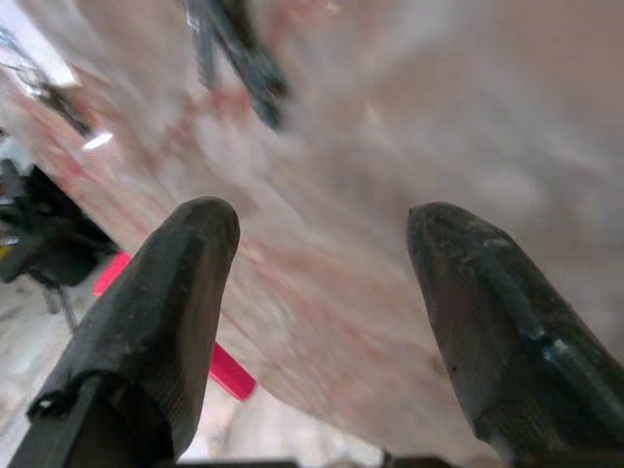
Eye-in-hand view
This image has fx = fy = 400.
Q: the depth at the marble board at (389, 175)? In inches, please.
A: Around 6.4 inches.
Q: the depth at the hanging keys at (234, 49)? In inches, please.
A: Around 6.3 inches.
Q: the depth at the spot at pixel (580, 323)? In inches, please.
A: Around 2.4 inches.
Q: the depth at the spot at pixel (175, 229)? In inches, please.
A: Around 2.9 inches.
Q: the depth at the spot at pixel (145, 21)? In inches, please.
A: Around 7.4 inches.
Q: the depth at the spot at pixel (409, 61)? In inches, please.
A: Around 4.9 inches.
